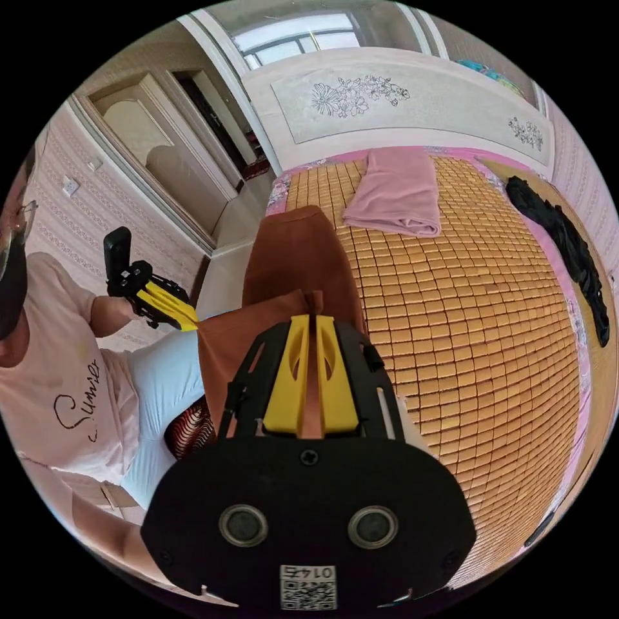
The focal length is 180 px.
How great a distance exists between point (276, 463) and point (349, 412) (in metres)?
0.033

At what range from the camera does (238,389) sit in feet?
0.226

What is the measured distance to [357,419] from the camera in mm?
60

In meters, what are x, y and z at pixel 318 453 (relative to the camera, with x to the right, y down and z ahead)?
(0.002, 0.041, 0.045)

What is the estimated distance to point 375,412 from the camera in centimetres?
6.1

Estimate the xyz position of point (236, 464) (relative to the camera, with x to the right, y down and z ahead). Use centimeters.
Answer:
(-2.2, 4.4, 4.1)

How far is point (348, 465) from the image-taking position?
4.2 cm

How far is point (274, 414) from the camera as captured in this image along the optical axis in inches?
2.45

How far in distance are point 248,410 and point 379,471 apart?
0.050 m

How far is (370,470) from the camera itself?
0.131ft

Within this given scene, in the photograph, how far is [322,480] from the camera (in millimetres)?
38

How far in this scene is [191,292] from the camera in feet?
3.987

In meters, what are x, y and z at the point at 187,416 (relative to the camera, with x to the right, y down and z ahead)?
(-0.291, 0.235, 0.330)

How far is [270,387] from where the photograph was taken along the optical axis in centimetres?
7.2

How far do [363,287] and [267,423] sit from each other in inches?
13.23
